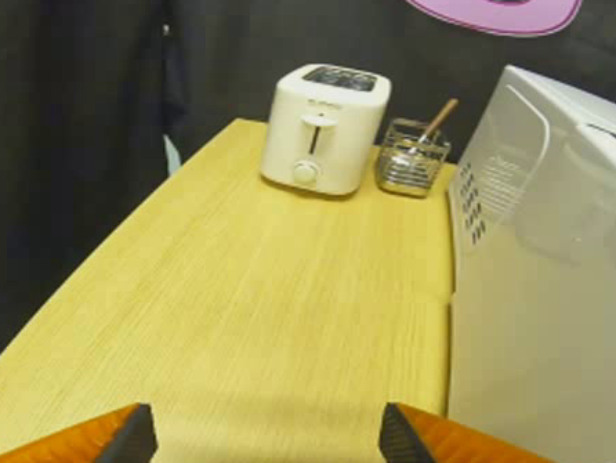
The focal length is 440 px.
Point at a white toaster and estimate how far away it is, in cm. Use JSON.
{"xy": [330, 100], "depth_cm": 43.6}
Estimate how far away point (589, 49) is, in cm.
44.1
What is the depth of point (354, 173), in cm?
50.6
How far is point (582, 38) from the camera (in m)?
0.435
